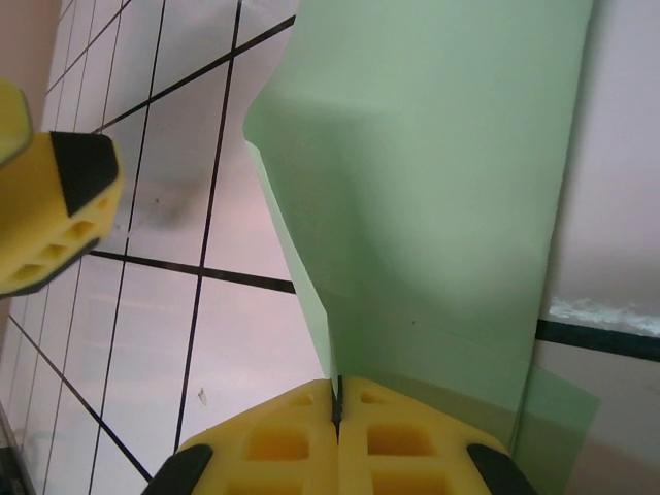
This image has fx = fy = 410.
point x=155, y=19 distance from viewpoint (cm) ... 27.0
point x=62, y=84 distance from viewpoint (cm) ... 47.6
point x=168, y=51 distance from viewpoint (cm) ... 24.4
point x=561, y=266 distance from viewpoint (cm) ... 7.9
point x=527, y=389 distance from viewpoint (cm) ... 8.1
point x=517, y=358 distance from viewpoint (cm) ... 8.2
